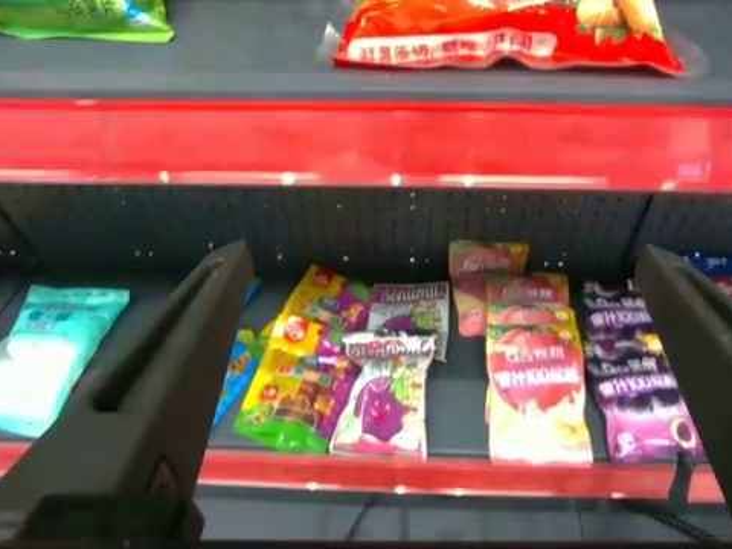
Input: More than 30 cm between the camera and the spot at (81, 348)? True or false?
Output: True
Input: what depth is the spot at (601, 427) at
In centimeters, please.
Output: Roughly 54.0 cm.
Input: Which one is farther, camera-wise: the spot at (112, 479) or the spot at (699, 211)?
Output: The spot at (699, 211) is the more distant one.
